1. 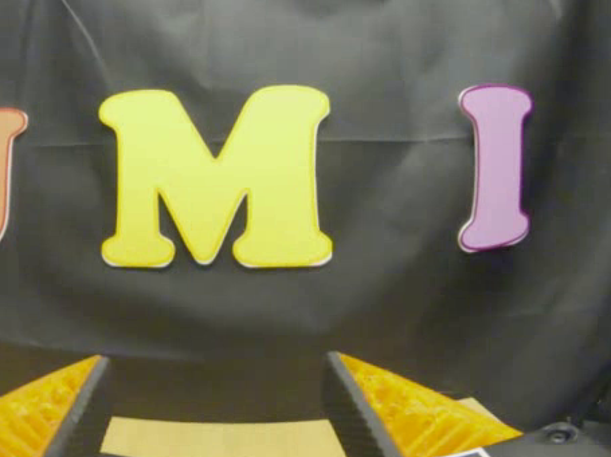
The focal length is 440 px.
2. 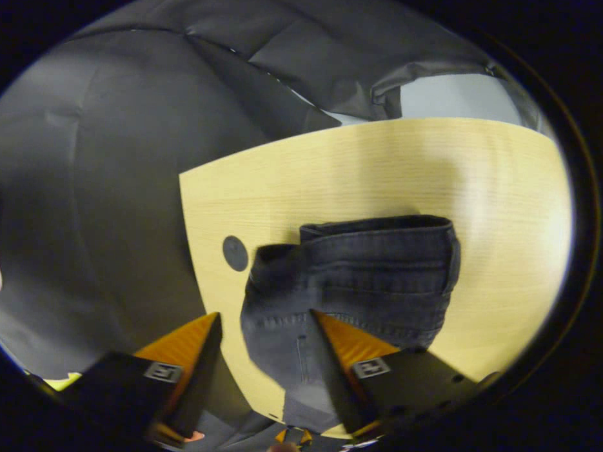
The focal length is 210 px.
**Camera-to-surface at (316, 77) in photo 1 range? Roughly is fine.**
about 0.47 m

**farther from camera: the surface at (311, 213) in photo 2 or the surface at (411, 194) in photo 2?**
the surface at (311, 213) in photo 2

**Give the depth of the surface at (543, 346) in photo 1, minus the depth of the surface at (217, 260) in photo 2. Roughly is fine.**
0.27 m

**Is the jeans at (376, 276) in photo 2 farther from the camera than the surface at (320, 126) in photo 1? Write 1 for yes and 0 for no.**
0

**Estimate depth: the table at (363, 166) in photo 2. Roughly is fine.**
about 0.18 m

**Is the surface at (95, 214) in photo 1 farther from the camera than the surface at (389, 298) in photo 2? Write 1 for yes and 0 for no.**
1

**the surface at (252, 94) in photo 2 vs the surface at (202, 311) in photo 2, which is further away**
the surface at (252, 94) in photo 2

